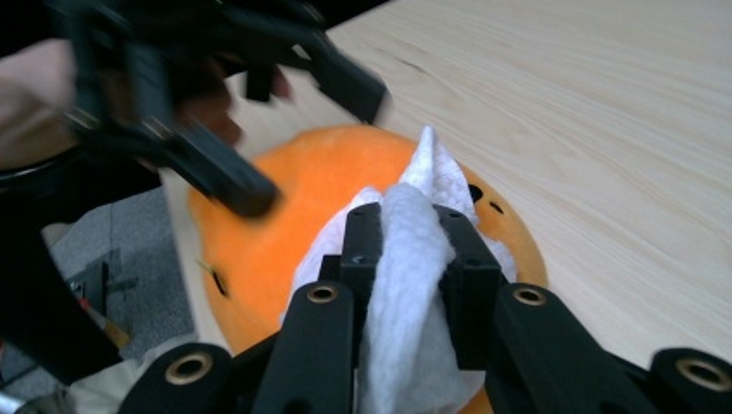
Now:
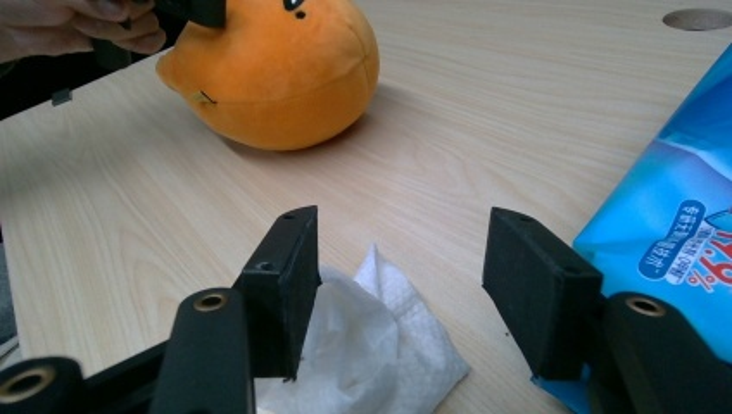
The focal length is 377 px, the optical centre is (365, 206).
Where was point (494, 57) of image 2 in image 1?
out of view
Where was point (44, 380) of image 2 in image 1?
on the gripper
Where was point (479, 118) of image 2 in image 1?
out of view
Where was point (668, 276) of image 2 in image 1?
out of view
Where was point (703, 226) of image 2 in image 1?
out of view
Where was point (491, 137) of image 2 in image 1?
out of view
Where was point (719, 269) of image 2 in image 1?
out of view
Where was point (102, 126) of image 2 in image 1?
[264, 132]
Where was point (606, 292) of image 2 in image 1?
on the gripper
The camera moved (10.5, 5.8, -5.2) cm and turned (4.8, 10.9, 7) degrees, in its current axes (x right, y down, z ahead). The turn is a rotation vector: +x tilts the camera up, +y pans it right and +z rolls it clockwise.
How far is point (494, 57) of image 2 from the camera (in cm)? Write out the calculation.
In image 1: out of view, so can't triangulate
Estimated depth ≈ 33.1 cm
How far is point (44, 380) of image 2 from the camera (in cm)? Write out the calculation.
In image 1: it moves with the camera, so can't triangulate
Estimated depth ≈ 5.2 cm
